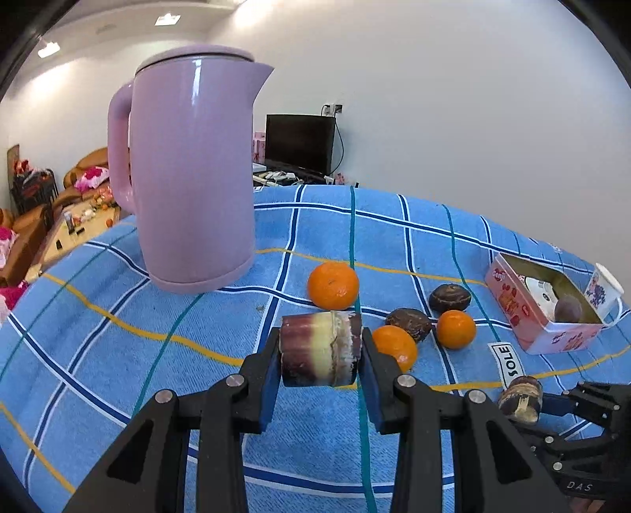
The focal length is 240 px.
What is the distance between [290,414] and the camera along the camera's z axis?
0.133 metres

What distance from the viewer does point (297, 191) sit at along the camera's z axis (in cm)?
33.5

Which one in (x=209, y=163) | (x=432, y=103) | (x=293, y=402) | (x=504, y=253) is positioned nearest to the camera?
(x=293, y=402)

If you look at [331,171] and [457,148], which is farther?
[331,171]

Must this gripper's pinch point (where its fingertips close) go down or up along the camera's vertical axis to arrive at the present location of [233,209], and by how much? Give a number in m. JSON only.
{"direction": "up", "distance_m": 0.094}

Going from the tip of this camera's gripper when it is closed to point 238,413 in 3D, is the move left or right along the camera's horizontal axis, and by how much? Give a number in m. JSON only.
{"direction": "left", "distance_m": 0.024}

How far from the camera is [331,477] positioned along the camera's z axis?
10.0 centimetres

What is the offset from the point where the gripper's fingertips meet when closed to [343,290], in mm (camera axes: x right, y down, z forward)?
(22, -19, 76)

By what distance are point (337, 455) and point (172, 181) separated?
0.753ft

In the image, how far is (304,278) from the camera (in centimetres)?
25.3

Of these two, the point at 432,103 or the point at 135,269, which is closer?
the point at 135,269

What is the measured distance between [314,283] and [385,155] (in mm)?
1491

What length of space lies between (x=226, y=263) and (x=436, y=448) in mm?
225

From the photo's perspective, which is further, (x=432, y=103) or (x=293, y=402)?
(x=432, y=103)

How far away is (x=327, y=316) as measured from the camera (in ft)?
0.339

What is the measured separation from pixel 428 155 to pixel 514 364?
1.375 meters

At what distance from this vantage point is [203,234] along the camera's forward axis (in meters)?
0.198

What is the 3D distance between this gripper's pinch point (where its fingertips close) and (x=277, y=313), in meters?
0.080

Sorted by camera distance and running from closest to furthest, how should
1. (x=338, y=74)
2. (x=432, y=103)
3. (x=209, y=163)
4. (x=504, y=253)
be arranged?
1. (x=209, y=163)
2. (x=504, y=253)
3. (x=432, y=103)
4. (x=338, y=74)

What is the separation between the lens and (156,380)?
13.2cm

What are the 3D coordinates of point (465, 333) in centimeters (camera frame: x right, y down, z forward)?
(12.9, 5.3, 17.8)

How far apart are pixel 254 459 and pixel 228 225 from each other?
191 mm

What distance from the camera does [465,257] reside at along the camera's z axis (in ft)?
1.027

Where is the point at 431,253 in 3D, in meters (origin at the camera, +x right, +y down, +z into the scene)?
(0.156, -0.026, 0.308)

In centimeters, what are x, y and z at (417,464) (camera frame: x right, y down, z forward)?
(2.3, 4.5, 4.0)

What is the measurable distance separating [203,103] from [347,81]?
1.746 metres

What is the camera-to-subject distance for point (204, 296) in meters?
0.215
